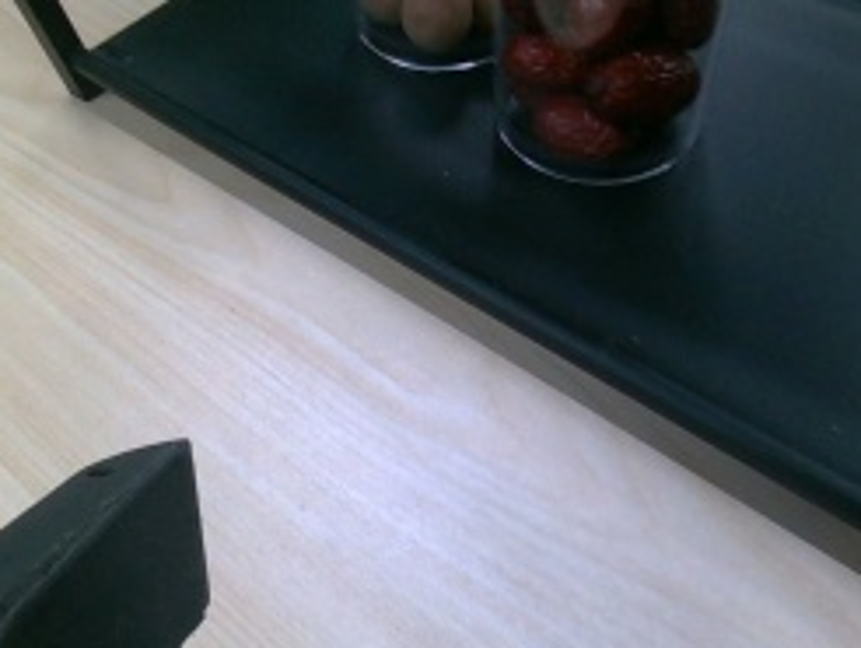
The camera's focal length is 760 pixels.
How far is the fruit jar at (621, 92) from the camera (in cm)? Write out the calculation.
Physical span: about 5.8 cm
Opposite edges: (498, 92), (701, 92)
Span in pixels = 701 - 498 = 203 px
Distance from the camera = focal length * physical span / span in pixels = 760 * 5.8 / 203 = 21.7 cm
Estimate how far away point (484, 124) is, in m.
0.243
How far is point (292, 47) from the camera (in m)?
0.267
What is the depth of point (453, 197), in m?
0.228
